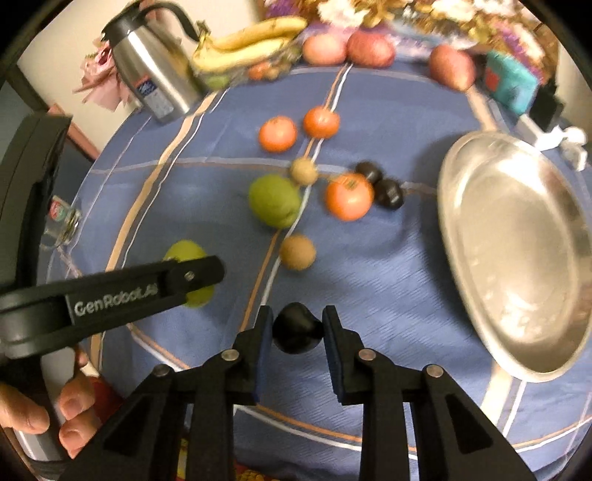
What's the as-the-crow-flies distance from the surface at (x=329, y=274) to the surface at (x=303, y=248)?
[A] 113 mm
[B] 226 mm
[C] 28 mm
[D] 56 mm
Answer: [C] 28 mm
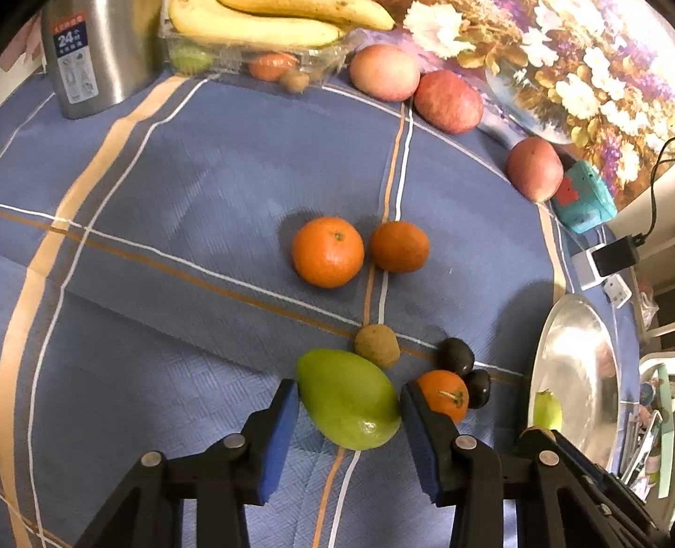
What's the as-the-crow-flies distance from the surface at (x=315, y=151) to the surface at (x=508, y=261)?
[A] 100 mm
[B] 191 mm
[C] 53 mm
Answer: [B] 191 mm
